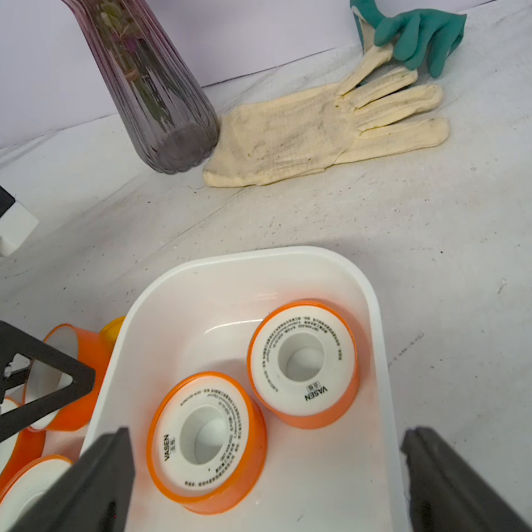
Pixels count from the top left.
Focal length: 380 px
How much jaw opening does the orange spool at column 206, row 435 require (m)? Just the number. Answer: 0.075
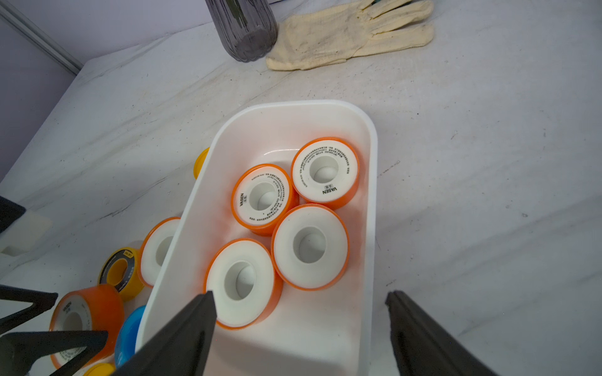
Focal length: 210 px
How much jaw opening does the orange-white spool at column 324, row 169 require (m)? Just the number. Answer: 0.073
